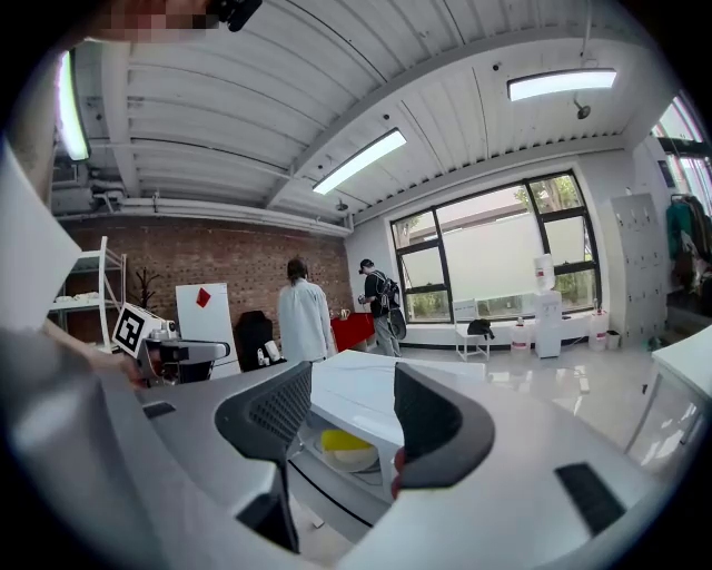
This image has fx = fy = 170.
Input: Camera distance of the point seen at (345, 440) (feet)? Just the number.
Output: 1.2
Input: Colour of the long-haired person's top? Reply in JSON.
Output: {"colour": "white"}
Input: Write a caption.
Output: A fisheye view past a gripper's jaws shows two people standing in a bright room with a brick wall.
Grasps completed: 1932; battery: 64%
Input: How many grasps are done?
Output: 1932 grasps
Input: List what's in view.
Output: Two people, a gripper, a white table, a water dispenser, a chair, windows, lockers, shelves, ceiling lights and hanging clothes are in view.
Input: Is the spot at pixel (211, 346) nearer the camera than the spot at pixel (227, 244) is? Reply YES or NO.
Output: YES
